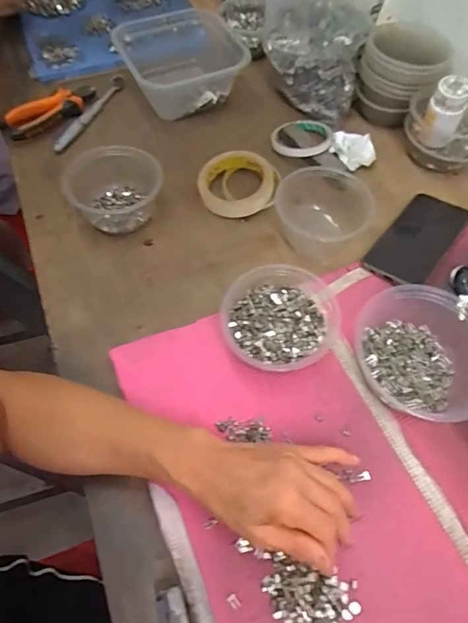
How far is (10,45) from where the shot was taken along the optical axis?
761mm

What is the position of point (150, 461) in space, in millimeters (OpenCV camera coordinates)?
(-68, 122, 370)

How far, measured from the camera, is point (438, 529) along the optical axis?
0.40m

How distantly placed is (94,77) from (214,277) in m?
0.41

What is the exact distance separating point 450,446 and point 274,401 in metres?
0.17

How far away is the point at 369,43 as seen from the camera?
615 millimetres

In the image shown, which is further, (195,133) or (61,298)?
(195,133)

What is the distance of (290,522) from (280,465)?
0.134 ft

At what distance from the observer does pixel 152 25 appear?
2.138ft

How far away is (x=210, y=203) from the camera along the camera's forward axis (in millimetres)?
568

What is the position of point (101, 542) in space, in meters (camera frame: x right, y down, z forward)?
(-0.119, 0.207, 0.409)

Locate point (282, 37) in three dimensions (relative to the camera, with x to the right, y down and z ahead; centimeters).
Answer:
(6.9, -38.7, 61.6)

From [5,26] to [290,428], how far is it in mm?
794

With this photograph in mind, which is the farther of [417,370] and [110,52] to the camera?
[110,52]

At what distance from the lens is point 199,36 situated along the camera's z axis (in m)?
0.71

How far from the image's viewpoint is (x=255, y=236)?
571 millimetres

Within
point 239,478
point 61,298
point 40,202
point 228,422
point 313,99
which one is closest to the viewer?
point 239,478

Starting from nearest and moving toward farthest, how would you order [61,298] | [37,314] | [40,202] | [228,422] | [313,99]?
[228,422] < [61,298] < [40,202] < [313,99] < [37,314]

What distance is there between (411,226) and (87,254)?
482 millimetres

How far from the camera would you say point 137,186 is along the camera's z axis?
58.2 centimetres

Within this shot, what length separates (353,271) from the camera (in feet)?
1.72

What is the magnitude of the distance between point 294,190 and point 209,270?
6.31 inches
